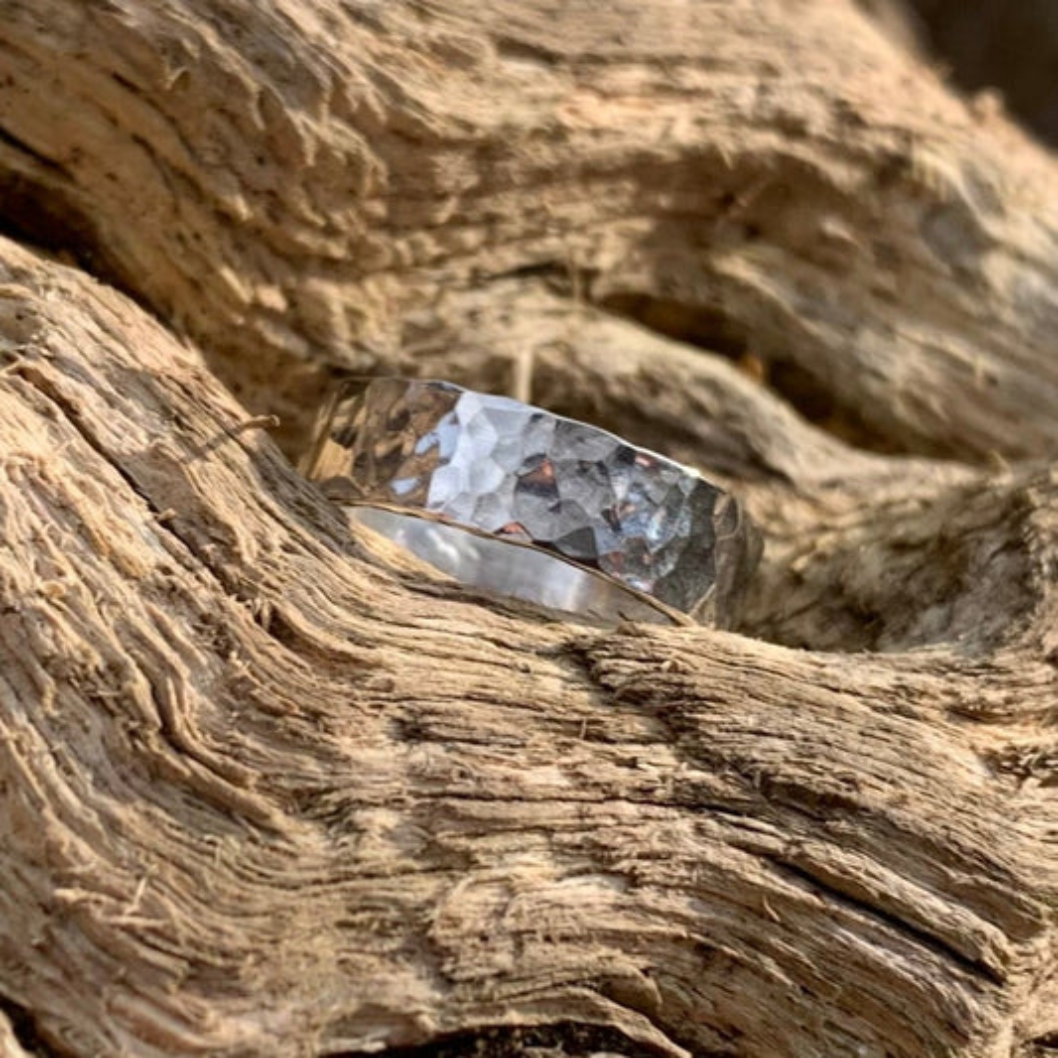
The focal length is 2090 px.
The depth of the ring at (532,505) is 9.1 cm.
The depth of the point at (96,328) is 8.7 cm.
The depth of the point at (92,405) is 8.3 cm.
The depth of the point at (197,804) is 7.7 cm.
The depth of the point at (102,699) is 7.7 cm.
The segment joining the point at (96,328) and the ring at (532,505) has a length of 2.0 cm.
